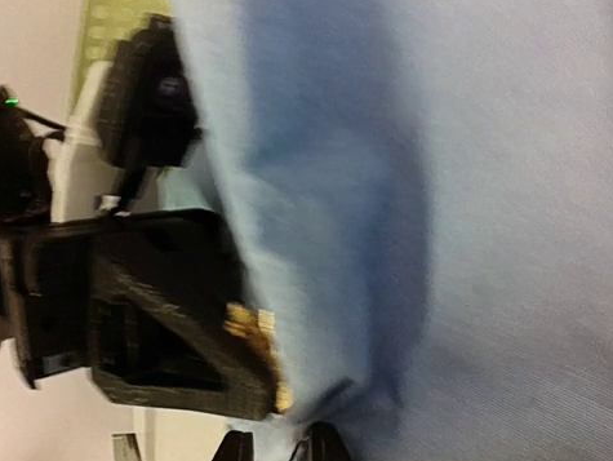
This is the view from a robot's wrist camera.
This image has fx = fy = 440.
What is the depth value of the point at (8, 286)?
The point at (8, 286) sits about 13.2 cm away.

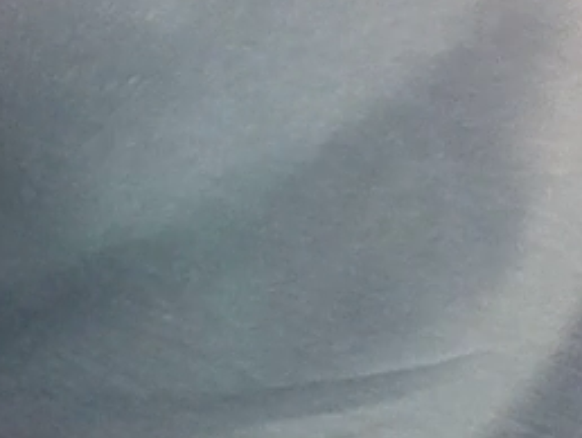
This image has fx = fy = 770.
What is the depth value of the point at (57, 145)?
The point at (57, 145) sits about 11.5 cm away.

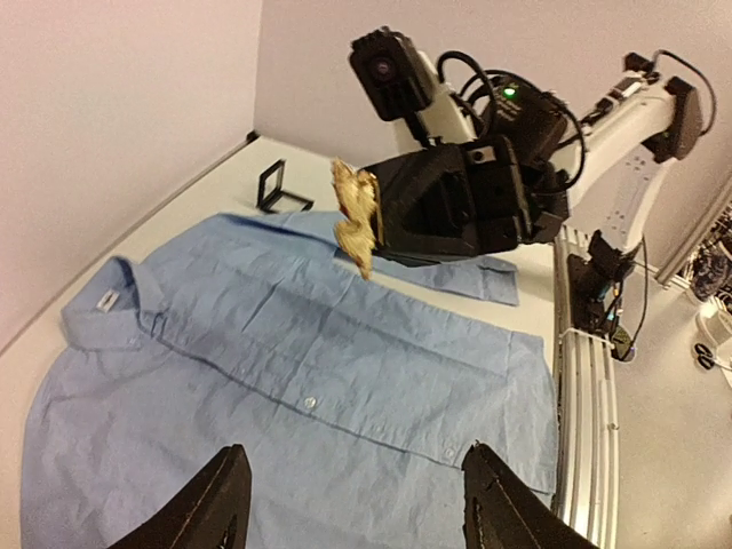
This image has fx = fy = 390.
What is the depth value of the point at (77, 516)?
The point at (77, 516) sits about 26.7 cm away.

